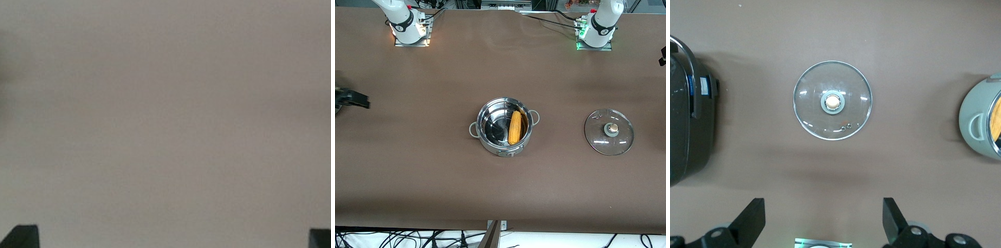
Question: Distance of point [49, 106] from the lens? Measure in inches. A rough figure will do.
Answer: About 24 inches.

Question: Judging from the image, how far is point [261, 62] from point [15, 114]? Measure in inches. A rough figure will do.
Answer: About 13 inches.

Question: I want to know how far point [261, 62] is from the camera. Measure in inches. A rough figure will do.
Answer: About 22 inches.

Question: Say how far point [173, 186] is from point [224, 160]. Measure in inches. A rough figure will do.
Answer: About 3 inches.

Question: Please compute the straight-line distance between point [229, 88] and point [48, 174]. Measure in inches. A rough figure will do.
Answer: About 11 inches.

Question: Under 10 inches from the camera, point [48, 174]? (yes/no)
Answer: No.

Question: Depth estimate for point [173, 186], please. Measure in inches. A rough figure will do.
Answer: About 25 inches.

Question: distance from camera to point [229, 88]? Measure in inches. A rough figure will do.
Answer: About 23 inches.

